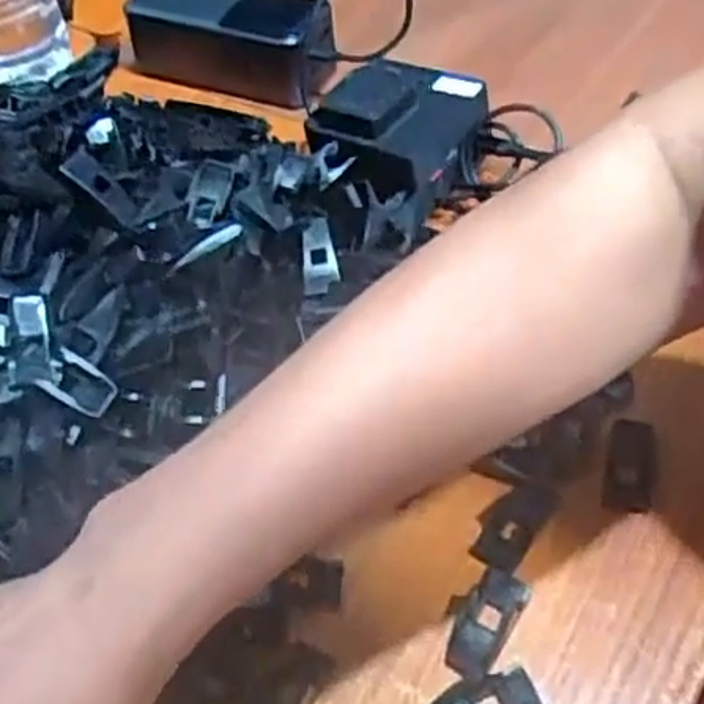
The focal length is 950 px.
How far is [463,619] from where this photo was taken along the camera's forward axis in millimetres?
375

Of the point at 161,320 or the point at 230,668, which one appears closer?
the point at 230,668

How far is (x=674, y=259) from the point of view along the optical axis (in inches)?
11.66

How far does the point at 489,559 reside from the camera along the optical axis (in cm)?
39.1

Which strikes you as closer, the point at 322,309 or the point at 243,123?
the point at 322,309

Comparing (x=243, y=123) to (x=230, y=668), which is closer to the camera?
(x=230, y=668)

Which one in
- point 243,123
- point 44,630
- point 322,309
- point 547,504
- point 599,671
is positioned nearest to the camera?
point 44,630

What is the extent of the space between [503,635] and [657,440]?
0.111 m

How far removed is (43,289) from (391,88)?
0.686 feet

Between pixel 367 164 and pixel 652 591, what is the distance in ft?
0.807

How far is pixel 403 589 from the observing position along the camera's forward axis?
0.390m

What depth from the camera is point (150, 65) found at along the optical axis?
62.4 cm

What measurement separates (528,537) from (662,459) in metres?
0.069

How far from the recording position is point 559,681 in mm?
356

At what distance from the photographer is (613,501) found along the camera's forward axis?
1.316 feet

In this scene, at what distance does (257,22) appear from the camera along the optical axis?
0.576 m

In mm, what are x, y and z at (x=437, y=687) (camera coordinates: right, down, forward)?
(31, 122, 363)

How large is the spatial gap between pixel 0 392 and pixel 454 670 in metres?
0.208

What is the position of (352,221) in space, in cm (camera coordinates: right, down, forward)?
(0.0, -6.6, 47.4)

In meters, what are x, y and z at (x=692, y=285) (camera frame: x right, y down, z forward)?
(0.107, -0.021, 0.303)

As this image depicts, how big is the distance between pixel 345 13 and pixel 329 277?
0.812ft

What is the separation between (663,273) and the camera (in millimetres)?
298

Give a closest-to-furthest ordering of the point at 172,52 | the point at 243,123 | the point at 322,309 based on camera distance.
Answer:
the point at 322,309 < the point at 243,123 < the point at 172,52
